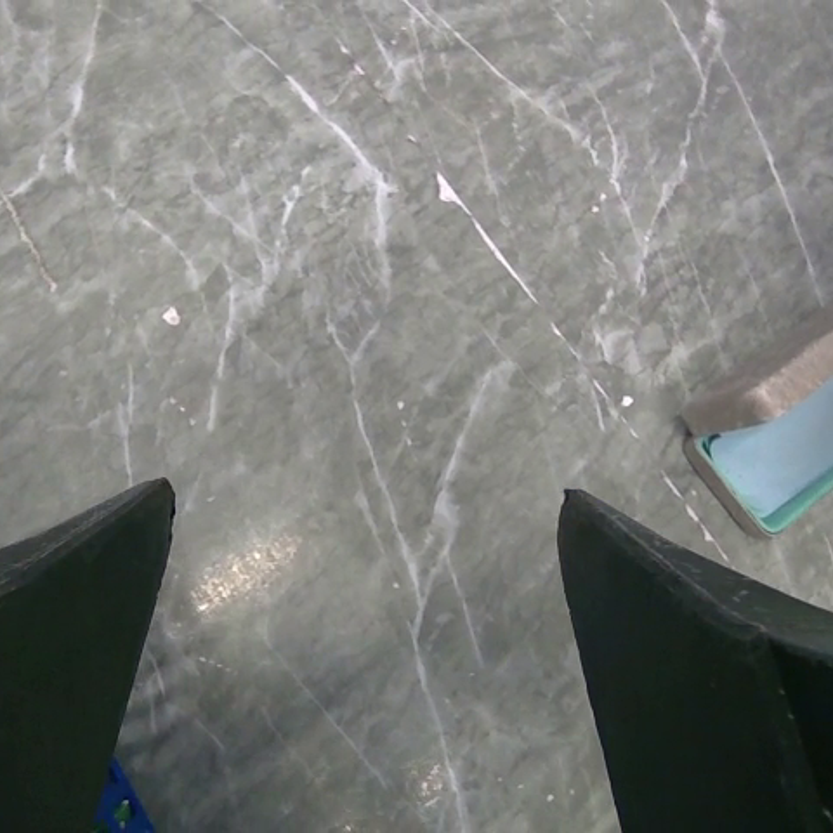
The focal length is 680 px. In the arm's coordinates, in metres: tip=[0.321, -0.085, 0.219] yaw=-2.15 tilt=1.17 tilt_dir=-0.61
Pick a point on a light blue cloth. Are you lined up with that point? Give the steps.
Light blue cloth: pixel (767, 460)
Spot straight below the gripper: (354, 571)
Offset right in the image: about 0.229 m
Offset up in the image: about 0.063 m
Image right, in the arm's axes = (cos(yaw), sin(yaw)) = (cos(-2.15), sin(-2.15)) = (-0.547, -0.837)
Image up, in the arm's axes = (-sin(yaw), cos(yaw)) = (0.837, -0.547)
Move = offset right * image right + offset up * image up = 0.229 * (-0.547, -0.837) + 0.063 * (0.837, -0.547) = (-0.073, -0.226) m
Target = tip + move = (0.321, -0.085) + (-0.073, -0.226) = (0.248, -0.311) m
Distance to move = sqrt((-0.073)^2 + (-0.226)^2) = 0.237 m
Lined up (within 0.02 m)? 0.237 >= 0.02, so no
